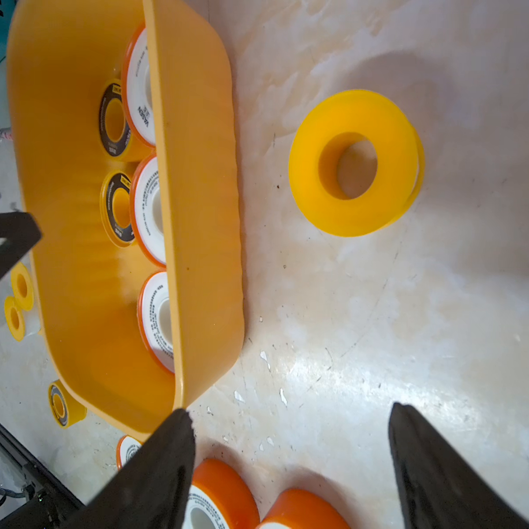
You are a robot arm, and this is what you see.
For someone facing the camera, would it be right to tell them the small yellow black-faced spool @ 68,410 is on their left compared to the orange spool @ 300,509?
no
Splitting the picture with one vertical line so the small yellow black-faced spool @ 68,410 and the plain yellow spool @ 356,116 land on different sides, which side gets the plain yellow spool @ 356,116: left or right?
right
